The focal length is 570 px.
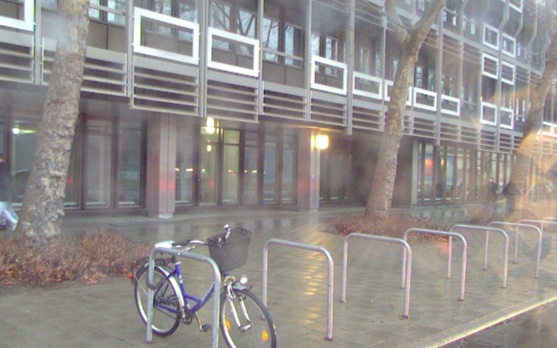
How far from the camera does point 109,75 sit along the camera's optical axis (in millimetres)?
13732

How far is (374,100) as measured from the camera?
25.0 m

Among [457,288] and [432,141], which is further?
[432,141]

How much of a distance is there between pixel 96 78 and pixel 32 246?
7256 mm

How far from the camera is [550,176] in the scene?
1757 inches

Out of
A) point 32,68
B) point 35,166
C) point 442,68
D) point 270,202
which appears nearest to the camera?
point 35,166

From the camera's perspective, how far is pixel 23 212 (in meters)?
8.04

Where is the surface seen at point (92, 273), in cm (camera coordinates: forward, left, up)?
(748, 254, -131)

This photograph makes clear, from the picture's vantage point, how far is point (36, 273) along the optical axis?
6641 mm

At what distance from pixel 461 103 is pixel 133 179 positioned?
54.0 feet

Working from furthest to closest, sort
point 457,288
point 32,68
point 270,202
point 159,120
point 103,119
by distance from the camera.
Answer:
point 270,202 > point 103,119 > point 159,120 > point 32,68 > point 457,288

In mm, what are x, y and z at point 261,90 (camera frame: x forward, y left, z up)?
(17817, 572, 2490)

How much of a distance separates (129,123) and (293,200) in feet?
28.8

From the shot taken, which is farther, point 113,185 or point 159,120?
point 113,185

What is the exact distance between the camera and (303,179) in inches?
891

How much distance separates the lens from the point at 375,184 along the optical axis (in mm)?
16004

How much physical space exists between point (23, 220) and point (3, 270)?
3.82ft

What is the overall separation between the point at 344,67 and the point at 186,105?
7.18m

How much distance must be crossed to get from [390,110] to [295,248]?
597cm

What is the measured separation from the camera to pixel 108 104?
619 inches

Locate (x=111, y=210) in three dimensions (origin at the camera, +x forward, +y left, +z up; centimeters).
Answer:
(1726, 523, -111)

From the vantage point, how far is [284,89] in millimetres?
18676

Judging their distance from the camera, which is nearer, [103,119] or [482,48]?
[103,119]
